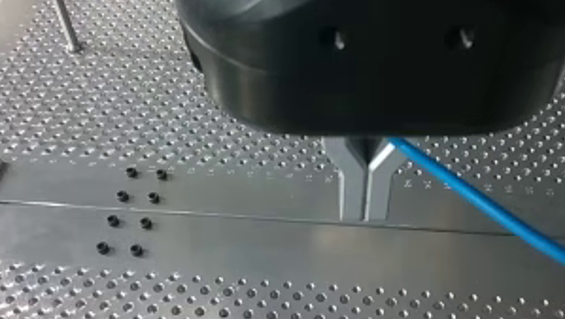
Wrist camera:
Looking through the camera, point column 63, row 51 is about 72.4 cm away.
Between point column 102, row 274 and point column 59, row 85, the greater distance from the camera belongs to point column 59, row 85.
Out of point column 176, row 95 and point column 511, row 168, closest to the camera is point column 511, row 168.
